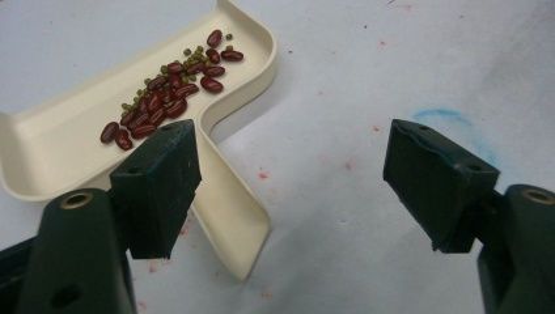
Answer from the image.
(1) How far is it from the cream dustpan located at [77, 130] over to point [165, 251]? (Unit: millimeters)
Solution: 159 mm.
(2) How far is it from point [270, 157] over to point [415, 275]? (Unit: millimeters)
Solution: 91 mm.
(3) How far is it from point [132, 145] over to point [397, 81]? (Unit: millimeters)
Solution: 171 mm.
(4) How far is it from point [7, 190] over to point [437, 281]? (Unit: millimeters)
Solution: 226 mm.
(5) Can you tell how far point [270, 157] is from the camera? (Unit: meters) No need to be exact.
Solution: 0.16 m.
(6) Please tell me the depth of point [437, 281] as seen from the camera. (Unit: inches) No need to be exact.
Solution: 5 in.
